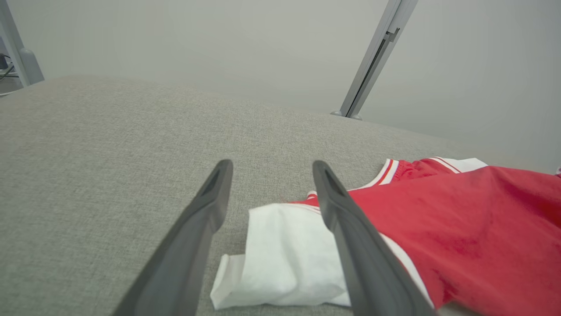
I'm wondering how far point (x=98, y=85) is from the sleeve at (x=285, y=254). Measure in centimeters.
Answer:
~36.3cm
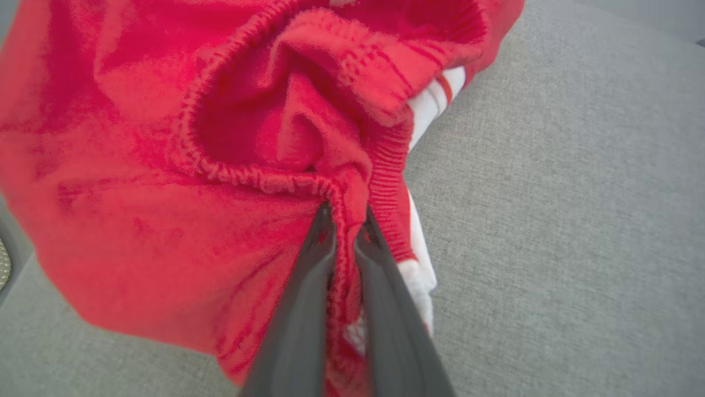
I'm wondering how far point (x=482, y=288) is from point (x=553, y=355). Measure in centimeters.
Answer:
~3.9cm
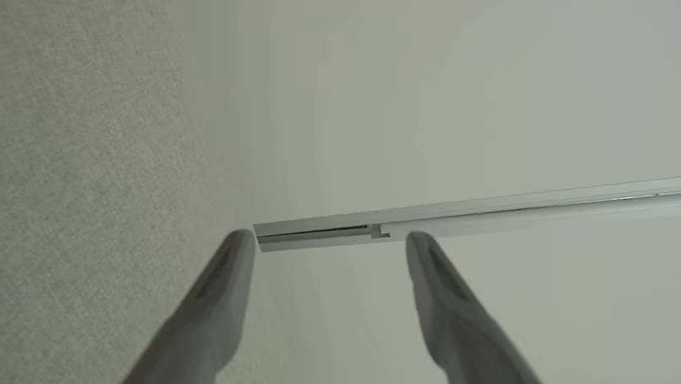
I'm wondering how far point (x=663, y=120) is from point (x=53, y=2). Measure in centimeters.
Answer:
~80.8cm
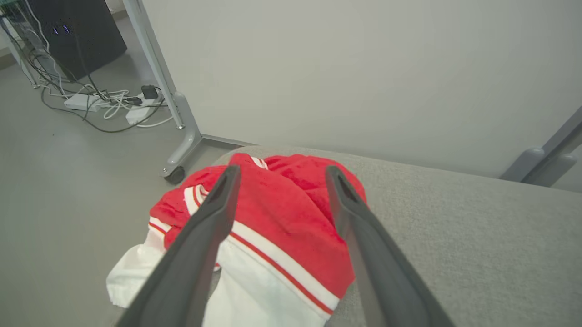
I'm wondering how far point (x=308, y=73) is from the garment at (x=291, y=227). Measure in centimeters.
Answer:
~43.7cm
